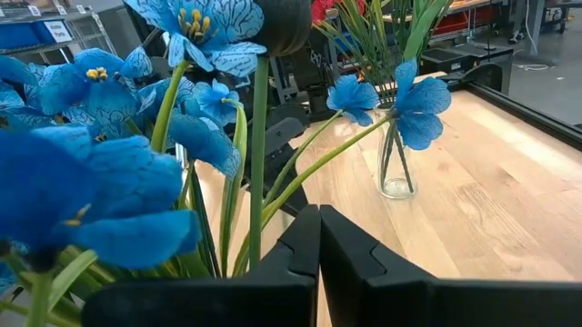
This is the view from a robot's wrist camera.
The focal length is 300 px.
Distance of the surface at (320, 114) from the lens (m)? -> Maybe 0.768m.
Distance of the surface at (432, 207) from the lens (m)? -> Maybe 0.404m.
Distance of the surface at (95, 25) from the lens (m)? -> Maybe 3.738m.
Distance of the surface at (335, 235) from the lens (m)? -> Maybe 0.078m.
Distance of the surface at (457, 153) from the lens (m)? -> Maybe 0.501m.
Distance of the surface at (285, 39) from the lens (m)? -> Maybe 0.091m.
